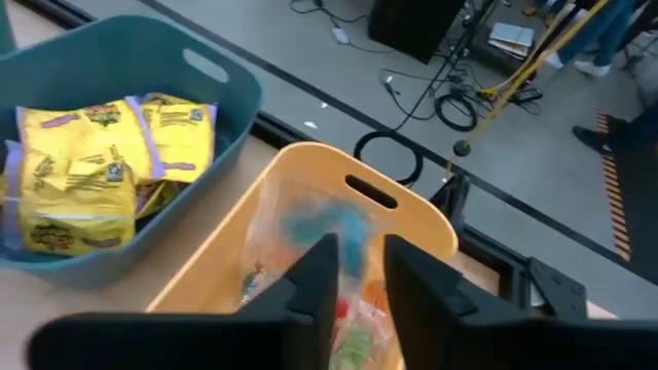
[INFO] fingertip distance (the yellow bin at x=204, y=288): 13.7 cm.
